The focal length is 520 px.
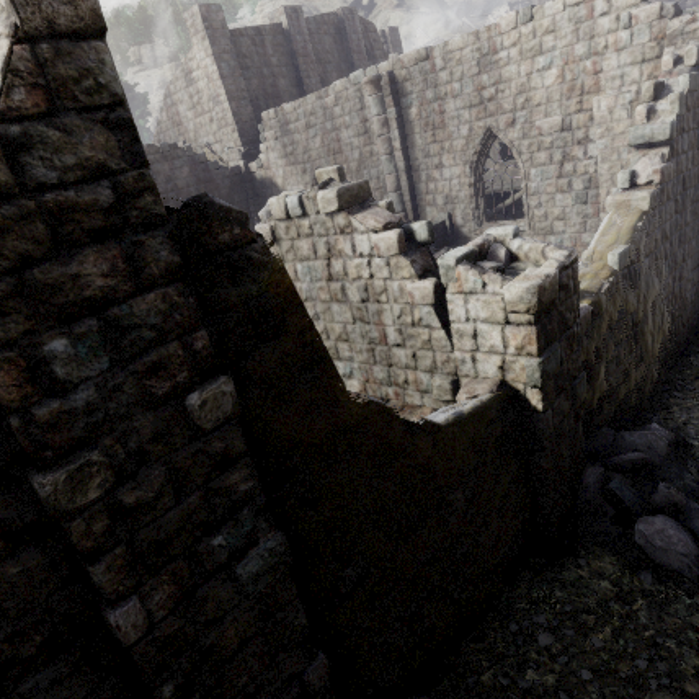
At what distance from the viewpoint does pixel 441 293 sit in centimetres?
856

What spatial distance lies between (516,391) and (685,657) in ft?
12.2

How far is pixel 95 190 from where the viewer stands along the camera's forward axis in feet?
10.2

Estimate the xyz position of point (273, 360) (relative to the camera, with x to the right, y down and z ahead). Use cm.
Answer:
(-64, 9, 442)

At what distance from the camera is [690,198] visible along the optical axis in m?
12.1

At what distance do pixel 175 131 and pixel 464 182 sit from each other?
61.9 ft

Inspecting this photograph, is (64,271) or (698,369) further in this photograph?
(698,369)

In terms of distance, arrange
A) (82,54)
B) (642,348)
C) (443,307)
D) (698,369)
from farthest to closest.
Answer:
(698,369), (642,348), (443,307), (82,54)

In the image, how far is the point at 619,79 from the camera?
13.6 m

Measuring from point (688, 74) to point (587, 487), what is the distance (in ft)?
29.7

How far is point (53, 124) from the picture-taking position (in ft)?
9.63

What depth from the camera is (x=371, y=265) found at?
29.1 feet

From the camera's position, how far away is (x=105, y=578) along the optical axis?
3334mm

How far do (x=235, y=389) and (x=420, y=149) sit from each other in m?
16.5

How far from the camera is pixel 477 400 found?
22.7ft

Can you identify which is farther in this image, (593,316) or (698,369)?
(698,369)

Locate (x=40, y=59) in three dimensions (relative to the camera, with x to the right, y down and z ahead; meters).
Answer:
(-1.67, -1.56, 2.87)

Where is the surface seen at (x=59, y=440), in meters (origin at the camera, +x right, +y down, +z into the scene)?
(-1.71, 0.54, 3.08)

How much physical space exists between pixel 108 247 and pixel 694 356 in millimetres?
14049

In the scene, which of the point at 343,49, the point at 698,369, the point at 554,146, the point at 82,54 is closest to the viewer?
the point at 82,54

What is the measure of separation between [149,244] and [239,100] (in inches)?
986

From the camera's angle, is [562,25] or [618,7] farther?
[562,25]

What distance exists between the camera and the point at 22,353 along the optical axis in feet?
9.56
